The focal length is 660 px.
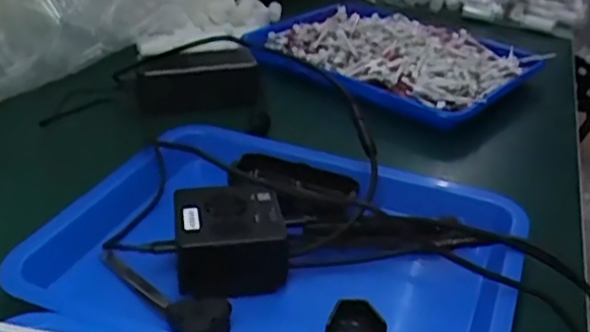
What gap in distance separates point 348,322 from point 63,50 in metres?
0.474

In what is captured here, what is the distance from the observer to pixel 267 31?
0.826 metres

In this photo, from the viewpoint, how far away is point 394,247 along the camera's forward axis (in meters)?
0.509

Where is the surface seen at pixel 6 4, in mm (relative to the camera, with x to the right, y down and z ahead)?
(-289, -162, 664)

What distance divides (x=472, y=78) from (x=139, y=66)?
36.4 cm

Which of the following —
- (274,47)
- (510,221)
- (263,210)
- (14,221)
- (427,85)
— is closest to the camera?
(263,210)

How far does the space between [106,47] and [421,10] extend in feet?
1.583

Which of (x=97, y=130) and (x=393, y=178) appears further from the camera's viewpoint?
(x=97, y=130)

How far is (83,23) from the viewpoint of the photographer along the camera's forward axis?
742 mm

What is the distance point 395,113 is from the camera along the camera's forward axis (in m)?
0.713

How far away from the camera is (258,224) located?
1.511 ft

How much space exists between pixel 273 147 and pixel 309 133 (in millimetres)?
154

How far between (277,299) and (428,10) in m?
0.665

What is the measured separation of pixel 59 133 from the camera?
0.615m

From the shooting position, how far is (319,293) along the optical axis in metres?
0.485

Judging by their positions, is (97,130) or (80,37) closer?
(97,130)

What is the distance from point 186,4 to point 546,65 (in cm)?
48.0

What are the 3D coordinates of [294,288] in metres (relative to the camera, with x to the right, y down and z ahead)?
(0.000, 0.090, 0.480)

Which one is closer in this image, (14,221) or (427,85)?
(14,221)

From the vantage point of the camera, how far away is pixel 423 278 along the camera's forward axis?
514 mm

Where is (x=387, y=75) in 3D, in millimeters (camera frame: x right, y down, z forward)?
(101, -99, 725)

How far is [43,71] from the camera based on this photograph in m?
0.720

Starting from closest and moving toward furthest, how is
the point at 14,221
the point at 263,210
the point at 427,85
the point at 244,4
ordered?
the point at 263,210 → the point at 14,221 → the point at 427,85 → the point at 244,4
